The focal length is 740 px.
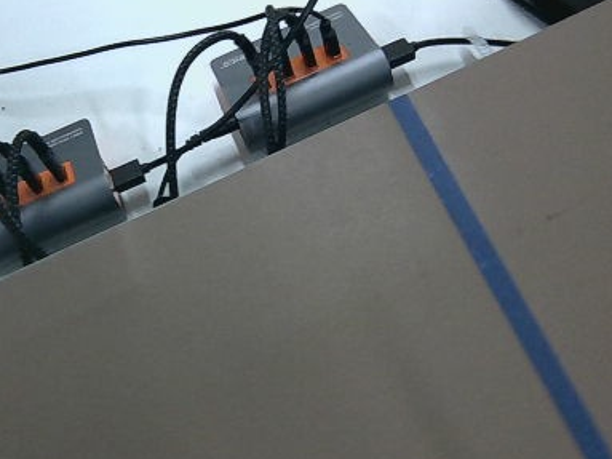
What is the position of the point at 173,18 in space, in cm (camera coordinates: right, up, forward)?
(-8.7, 13.9, 47.4)

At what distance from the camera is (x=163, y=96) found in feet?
1.491

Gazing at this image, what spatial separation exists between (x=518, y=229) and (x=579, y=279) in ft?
0.099

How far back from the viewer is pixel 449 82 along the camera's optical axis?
340 millimetres

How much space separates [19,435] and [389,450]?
14.8cm

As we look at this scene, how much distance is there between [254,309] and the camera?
31.2 centimetres

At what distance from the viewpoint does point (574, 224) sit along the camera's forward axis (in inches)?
12.53

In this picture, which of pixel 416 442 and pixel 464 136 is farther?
pixel 464 136

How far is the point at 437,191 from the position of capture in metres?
0.325

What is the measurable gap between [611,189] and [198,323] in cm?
18.2

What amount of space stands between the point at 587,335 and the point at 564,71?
0.118 m

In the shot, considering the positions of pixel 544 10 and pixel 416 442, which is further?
pixel 544 10

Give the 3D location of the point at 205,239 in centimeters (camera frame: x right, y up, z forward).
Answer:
(-4.4, -0.4, 32.2)

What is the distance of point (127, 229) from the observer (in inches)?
12.78

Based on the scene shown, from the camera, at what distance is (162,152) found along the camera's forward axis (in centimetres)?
44.1

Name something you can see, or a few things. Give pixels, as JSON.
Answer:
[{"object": "cable hubs", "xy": [301, 71]}]

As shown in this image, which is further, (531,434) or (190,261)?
(190,261)

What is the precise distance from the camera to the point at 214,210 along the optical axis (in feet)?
1.070
